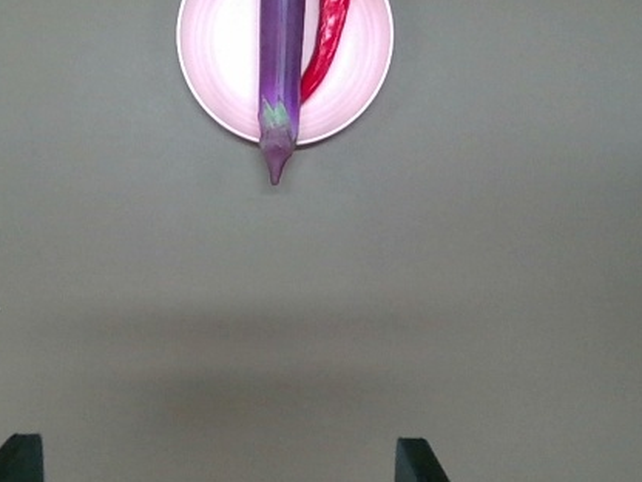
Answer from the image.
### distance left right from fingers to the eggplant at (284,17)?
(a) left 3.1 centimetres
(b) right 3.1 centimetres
b

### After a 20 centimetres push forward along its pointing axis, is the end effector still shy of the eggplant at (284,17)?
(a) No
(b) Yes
b

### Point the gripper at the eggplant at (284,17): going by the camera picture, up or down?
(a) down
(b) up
b

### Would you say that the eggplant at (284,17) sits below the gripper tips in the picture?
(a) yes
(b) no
b

